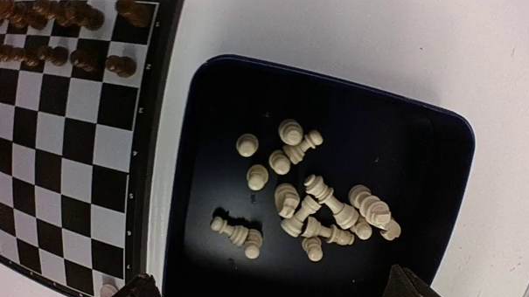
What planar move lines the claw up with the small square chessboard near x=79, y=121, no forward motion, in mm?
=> 149 left, 11 up
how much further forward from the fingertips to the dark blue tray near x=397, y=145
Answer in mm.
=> 137
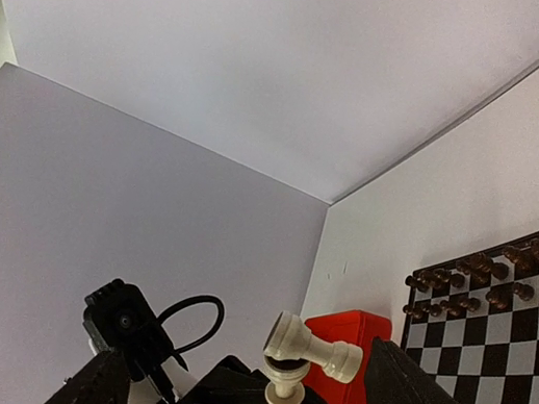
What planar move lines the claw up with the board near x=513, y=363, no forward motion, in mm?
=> 246 right, 165 down
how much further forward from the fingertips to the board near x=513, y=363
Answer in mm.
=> 77
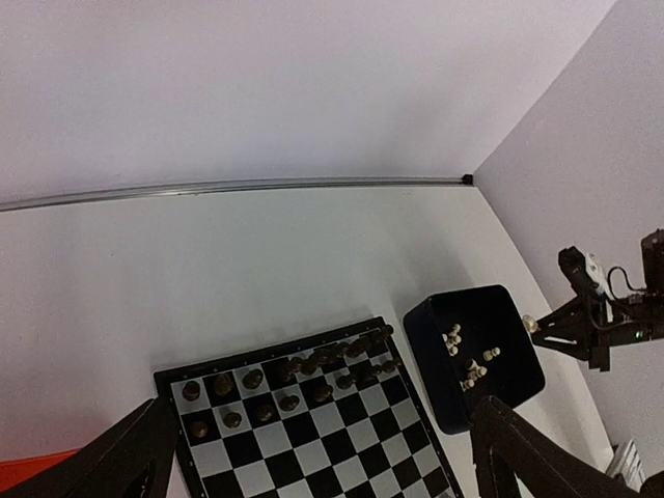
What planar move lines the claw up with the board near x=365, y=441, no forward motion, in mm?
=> 46 right, 250 down
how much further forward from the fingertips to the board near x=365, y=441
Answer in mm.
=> 154
